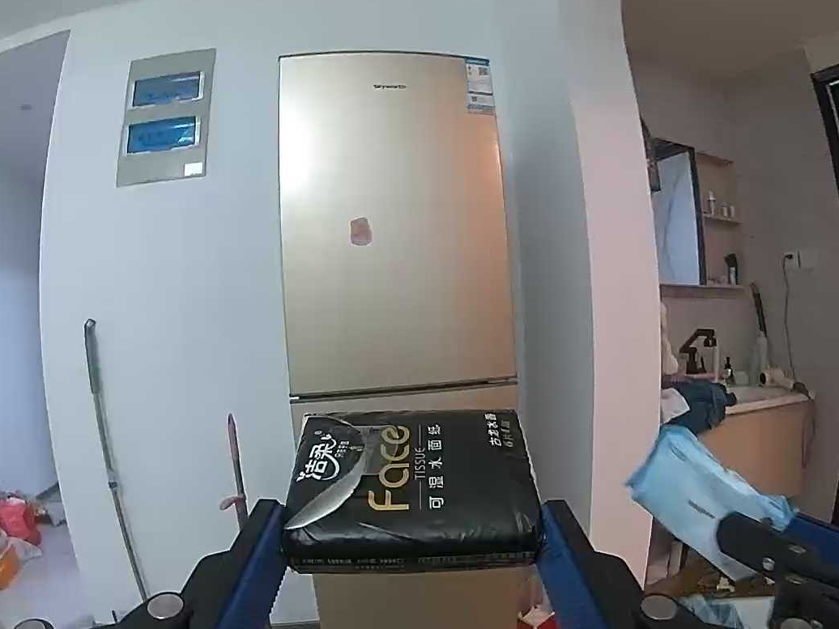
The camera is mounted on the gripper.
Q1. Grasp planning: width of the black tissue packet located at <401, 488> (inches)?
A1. It's about 2.4 inches across.

